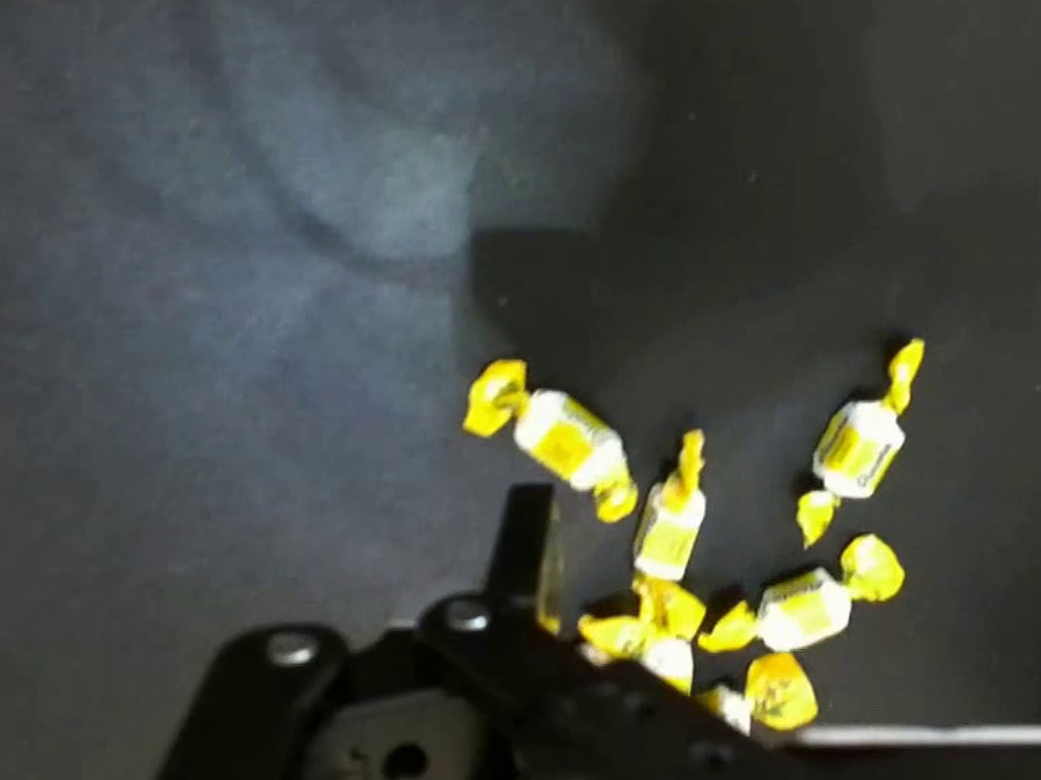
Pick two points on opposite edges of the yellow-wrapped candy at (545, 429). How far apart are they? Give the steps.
Real size ≈ 5.1 cm
Opposite edges: (475, 383), (636, 489)
Size in the image = √((636 - 475)² + (489 - 383)²) = 193 px
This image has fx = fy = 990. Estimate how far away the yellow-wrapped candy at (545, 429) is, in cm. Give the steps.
Depth = focal length · real size / size in the image = 990 · 5.1 / 193 = 26.2 cm
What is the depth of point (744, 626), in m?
0.281
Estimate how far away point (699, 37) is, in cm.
23.0
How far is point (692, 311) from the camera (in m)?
0.252
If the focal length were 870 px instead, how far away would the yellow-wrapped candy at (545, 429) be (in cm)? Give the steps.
Depth = focal length · real size / size in the image = 870 · 5.1 / 193 = 23.0 cm
